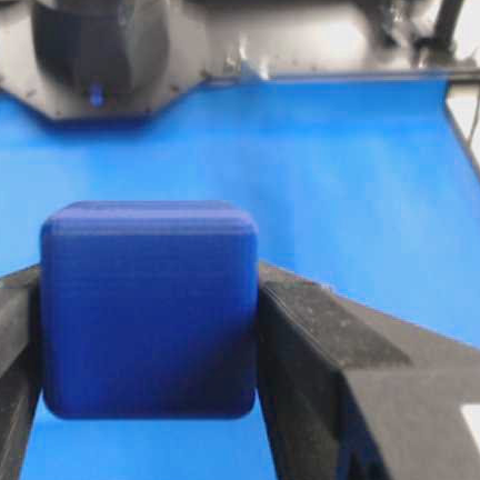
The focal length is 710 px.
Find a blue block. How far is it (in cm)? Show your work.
Location: (150, 281)
Edge pixels: (41, 309), (255, 309)
Apparent size = 255 - 41 = 214 px
Real size ≈ 4.1 cm
Distance = focal length · real size / apparent size = 710 · 4.1 / 214 = 13.6 cm
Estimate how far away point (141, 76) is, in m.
0.61
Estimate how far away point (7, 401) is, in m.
0.14
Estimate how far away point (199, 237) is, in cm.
13.3
